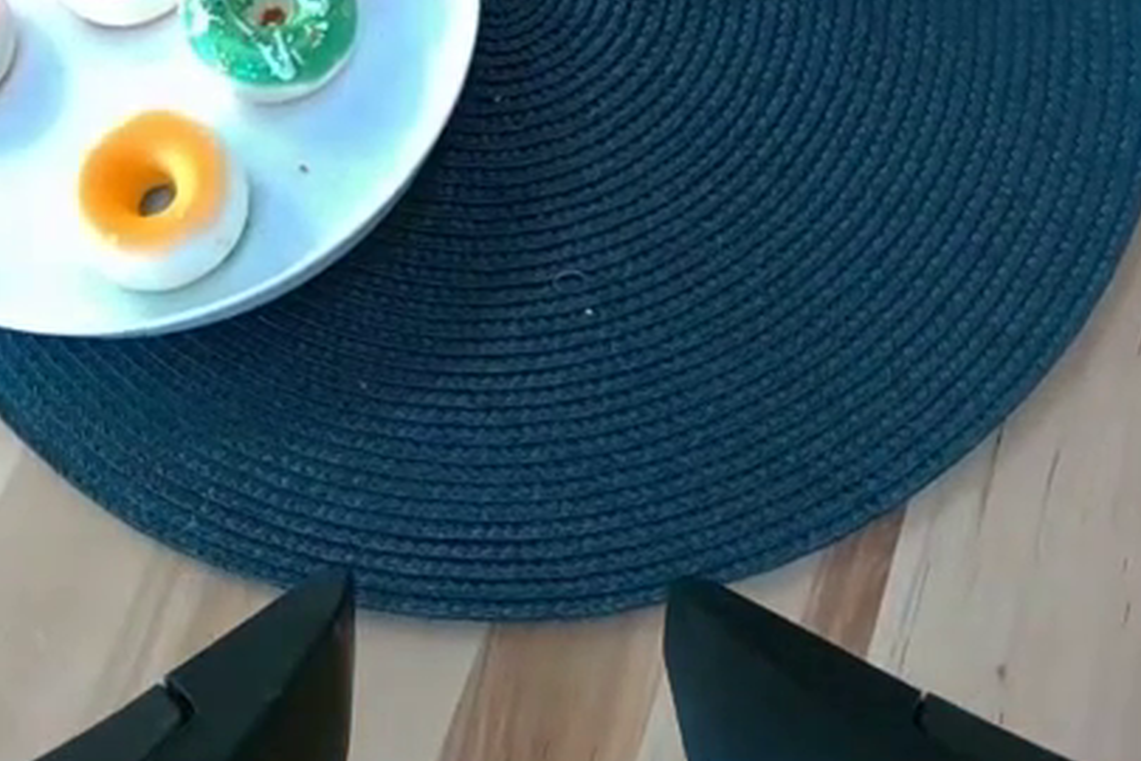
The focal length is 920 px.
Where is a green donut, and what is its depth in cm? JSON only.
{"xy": [274, 4], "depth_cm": 25.4}
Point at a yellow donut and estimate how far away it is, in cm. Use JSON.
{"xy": [167, 243], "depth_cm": 23.8}
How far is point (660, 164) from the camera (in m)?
0.255
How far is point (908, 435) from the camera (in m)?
0.229
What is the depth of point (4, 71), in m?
0.272
